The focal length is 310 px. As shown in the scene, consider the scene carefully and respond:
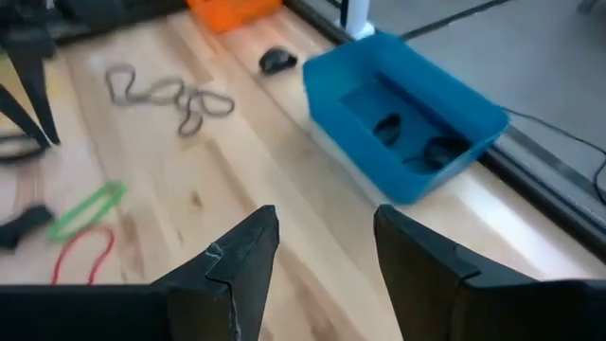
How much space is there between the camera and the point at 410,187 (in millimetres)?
264

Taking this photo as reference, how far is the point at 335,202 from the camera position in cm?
30.8

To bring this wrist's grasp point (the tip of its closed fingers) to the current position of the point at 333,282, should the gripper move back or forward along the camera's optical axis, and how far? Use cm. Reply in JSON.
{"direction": "forward", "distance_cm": 15.2}

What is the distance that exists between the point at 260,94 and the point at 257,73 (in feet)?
0.144

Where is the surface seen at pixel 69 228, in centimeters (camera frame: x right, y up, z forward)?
(-22.2, -5.9, 29.2)

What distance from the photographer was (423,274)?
2.89 inches

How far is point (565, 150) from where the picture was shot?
1411 mm

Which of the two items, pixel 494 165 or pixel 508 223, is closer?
pixel 508 223

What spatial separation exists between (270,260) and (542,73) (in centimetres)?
221.2

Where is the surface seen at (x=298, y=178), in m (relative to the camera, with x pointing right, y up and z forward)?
(-0.003, -0.011, 0.325)

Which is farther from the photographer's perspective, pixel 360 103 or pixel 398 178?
pixel 360 103

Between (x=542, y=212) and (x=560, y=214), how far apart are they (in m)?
0.014

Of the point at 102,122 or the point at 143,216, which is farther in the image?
the point at 102,122

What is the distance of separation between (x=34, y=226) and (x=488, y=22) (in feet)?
8.301

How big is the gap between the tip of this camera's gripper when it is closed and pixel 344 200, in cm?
20.3

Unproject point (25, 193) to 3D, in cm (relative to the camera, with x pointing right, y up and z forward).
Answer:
(-28.6, -2.7, 31.6)

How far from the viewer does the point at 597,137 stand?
145.1 centimetres

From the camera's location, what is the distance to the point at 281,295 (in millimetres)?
256

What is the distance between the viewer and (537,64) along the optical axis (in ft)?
5.830

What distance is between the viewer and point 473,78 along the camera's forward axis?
5.620ft

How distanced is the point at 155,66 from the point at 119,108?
8.8cm

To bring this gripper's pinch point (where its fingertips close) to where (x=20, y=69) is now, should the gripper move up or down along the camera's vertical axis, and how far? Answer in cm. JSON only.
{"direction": "up", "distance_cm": 8.9}

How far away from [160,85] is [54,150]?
0.475ft

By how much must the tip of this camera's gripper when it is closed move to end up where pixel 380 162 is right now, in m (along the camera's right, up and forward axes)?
(0.062, 0.023, 0.173)

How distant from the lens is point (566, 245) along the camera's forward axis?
0.278 meters

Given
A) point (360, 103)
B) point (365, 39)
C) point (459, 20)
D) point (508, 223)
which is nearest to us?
point (508, 223)

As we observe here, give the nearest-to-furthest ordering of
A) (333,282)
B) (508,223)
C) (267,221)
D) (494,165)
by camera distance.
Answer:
(267,221), (333,282), (508,223), (494,165)
